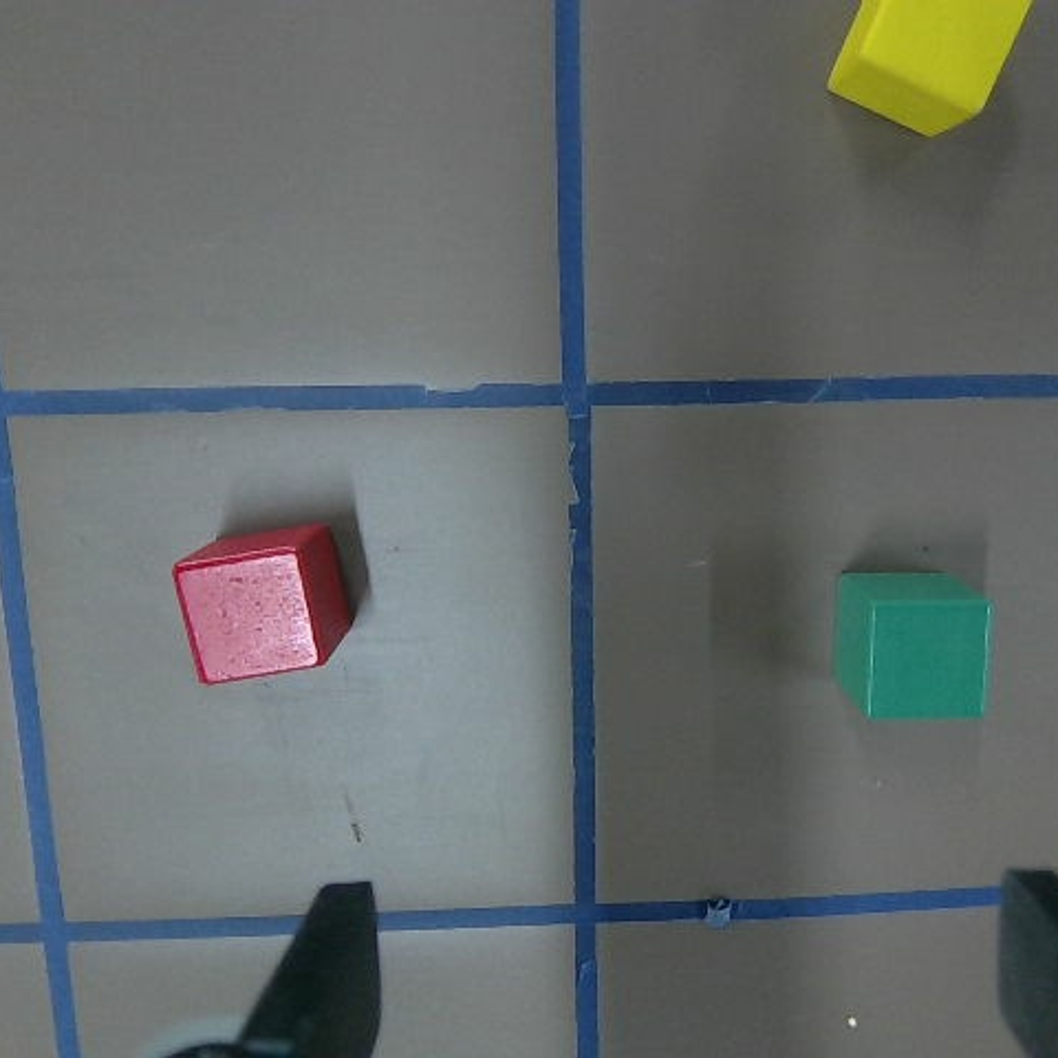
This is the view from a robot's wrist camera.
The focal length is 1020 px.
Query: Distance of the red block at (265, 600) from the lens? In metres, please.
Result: Its depth is about 0.386 m.
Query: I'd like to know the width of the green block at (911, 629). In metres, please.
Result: I'd say 0.063 m.
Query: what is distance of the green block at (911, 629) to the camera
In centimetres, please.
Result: 40.3 cm from the camera.
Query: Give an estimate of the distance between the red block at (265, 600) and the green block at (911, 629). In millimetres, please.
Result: The distance is about 250 mm.
